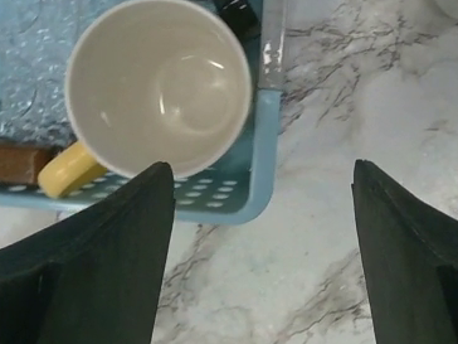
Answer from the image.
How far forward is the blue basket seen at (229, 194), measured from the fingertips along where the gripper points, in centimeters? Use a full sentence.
Looking down the gripper's axis, the fingertips are behind the blue basket seen at (229, 194) by 5.8 cm.

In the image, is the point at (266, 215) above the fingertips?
No.

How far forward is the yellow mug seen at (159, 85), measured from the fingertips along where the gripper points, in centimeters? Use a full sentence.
Looking down the gripper's axis, the fingertips are behind the yellow mug seen at (159, 85) by 13.0 cm.

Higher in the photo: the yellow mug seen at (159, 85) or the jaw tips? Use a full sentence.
The yellow mug seen at (159, 85) is higher in the photo.

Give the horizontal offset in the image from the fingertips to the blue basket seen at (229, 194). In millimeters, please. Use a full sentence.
The arm's lateral step to align the jaws with the blue basket seen at (229, 194) is 22 mm left.

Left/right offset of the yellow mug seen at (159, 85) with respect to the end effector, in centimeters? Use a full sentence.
The lateral offset of the yellow mug seen at (159, 85) from the gripper fingertips is 7.0 cm left.

